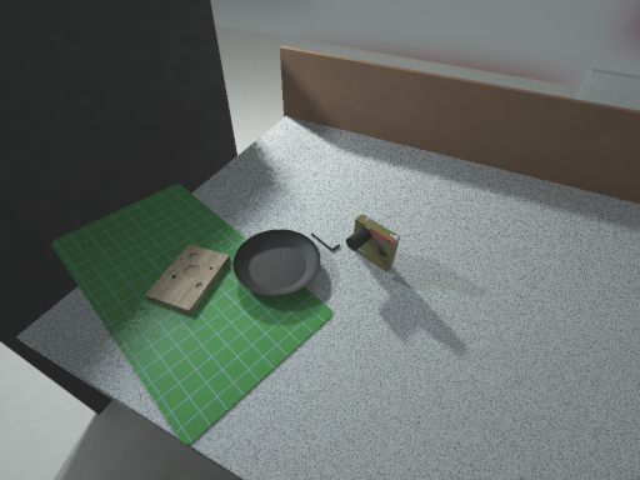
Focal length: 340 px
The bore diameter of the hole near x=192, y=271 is 3.8 cm.
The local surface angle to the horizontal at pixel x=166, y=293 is 0 deg.
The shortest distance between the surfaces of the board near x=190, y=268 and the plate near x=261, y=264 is 2.1 cm.
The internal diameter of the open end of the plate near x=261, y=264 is 20.0 cm.
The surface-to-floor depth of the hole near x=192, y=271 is 0.3 cm.
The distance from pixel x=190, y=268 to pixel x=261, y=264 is 16.2 cm.
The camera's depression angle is 46 deg.
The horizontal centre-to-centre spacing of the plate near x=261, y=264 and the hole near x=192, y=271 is 19.4 cm.
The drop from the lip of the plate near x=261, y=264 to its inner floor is 2.4 cm.
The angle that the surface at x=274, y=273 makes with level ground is 0 deg.
